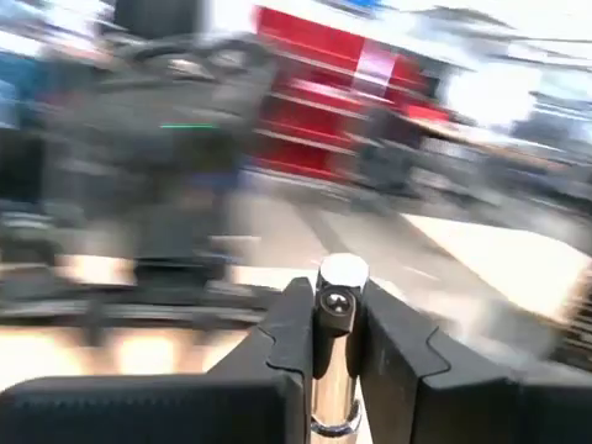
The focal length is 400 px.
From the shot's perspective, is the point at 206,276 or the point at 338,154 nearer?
the point at 206,276

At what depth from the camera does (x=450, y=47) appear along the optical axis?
377.5 centimetres

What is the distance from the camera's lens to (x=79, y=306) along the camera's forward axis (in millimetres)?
535

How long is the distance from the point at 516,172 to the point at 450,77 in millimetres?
1098

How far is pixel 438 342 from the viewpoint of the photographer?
6.9 cm

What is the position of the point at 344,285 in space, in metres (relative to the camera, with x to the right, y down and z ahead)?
(0.011, 0.014, 0.087)

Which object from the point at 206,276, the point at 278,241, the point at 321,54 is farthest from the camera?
the point at 321,54

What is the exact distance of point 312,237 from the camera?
312.2 centimetres

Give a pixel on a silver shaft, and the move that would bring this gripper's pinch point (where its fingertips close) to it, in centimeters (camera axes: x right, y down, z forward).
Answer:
(337, 322), offset (-0.1, 0.2, -2.5)

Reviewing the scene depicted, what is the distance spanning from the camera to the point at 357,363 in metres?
0.087

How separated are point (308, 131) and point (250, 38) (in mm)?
3226

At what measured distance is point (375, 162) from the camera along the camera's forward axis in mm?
3850

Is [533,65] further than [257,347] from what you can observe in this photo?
Yes

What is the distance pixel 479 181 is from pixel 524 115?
2.439 feet

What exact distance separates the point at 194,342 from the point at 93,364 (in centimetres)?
13.0

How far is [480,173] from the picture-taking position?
390.6cm

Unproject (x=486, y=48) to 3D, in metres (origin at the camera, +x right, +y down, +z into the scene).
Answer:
(1.827, -1.662, 3.817)

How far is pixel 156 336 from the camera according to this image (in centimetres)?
54.9
